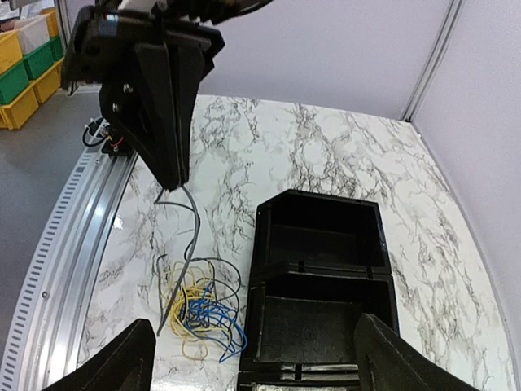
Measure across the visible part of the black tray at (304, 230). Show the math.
Real size ≈ 18.0 cm
Edges: (256, 233), (383, 231)
Size in pixels = √((383 − 256)² + (233 − 231)²) = 127 px
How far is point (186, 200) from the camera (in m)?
0.459
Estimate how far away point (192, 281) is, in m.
0.368
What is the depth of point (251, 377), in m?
0.254
